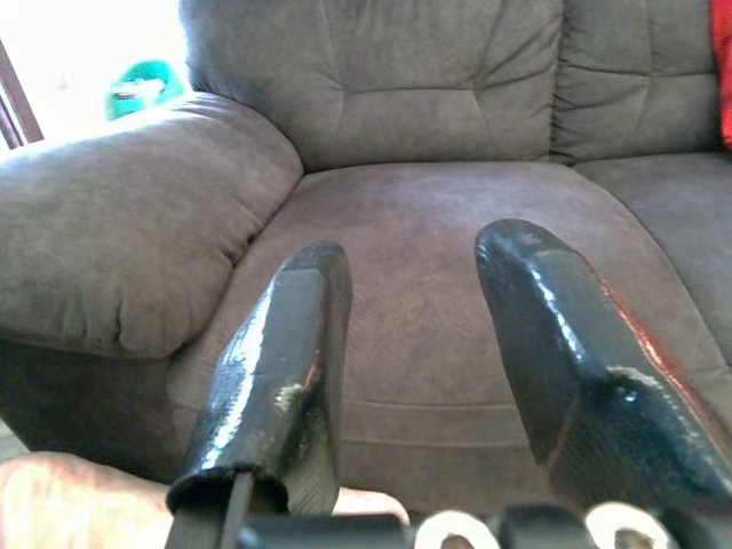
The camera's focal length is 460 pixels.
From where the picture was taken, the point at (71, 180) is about 43 cm away.
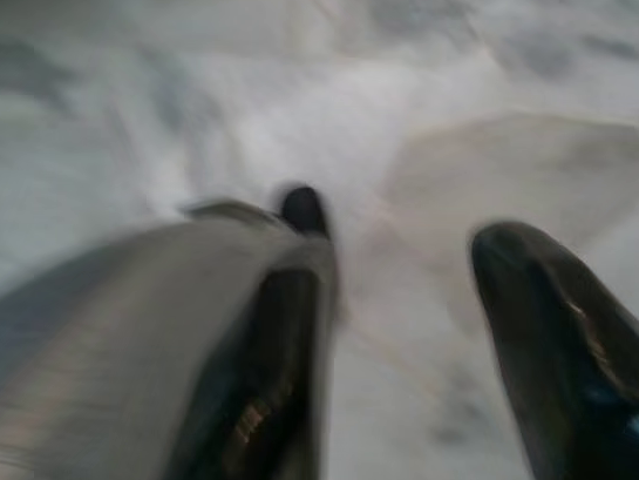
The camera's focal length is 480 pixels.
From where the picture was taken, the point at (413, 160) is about 62 cm away.
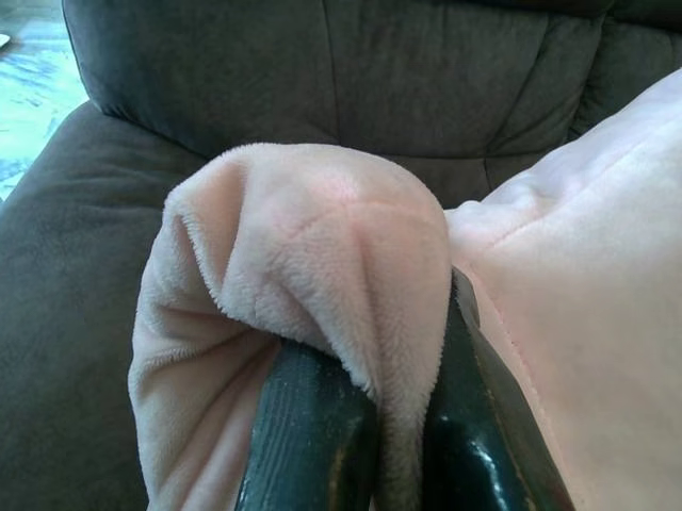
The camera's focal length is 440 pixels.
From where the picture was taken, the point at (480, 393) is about 6 cm away.
